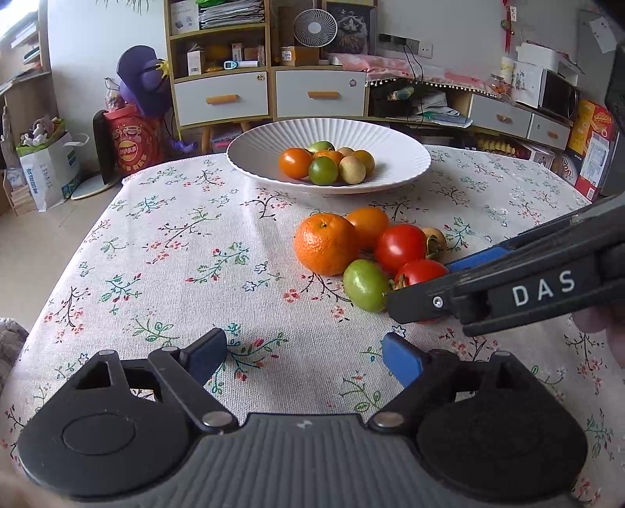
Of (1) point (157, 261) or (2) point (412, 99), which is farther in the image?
(2) point (412, 99)

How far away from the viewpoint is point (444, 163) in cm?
35.8

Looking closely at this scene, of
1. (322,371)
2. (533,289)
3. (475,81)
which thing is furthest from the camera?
(475,81)

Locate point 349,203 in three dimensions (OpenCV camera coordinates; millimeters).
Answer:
(41, -59, 262)

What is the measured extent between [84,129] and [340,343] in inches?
64.57

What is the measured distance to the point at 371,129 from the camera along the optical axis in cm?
33.3

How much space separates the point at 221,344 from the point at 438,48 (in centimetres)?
166.9

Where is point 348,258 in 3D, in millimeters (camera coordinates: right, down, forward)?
(28, -6, 181)

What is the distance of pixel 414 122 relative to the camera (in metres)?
1.092

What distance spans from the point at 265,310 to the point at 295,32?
1.218m

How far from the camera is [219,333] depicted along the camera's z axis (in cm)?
13.5

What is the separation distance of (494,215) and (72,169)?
62.66 inches

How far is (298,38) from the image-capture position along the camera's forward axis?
914 mm

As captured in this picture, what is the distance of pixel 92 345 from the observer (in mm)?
147

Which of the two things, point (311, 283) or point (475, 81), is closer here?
point (311, 283)

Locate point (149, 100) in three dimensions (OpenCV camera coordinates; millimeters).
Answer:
(-622, -670, 907)

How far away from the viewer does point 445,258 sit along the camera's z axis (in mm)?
209

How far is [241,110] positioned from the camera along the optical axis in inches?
38.63

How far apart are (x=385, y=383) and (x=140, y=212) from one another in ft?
0.900

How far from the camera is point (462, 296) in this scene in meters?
0.084

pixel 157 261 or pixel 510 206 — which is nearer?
pixel 157 261

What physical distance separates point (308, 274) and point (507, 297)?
0.140 metres

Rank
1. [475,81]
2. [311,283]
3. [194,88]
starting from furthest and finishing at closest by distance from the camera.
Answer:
[475,81] → [194,88] → [311,283]
